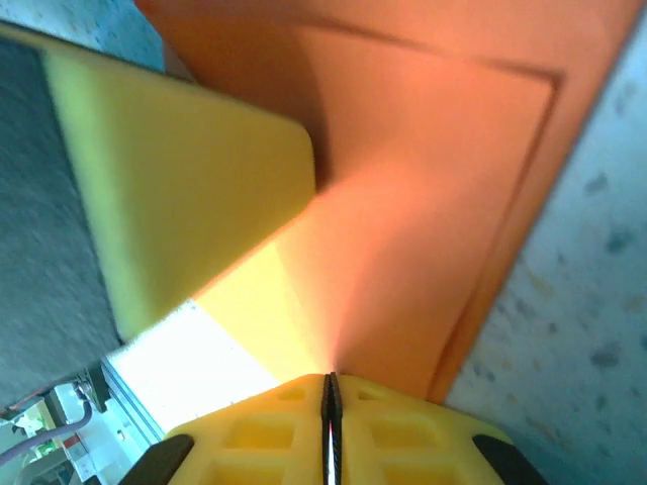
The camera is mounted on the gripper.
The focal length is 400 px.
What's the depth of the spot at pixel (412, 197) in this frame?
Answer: 2.5 inches
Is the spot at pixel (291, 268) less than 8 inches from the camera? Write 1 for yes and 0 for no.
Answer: 1
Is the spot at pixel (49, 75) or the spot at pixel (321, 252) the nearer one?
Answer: the spot at pixel (49, 75)
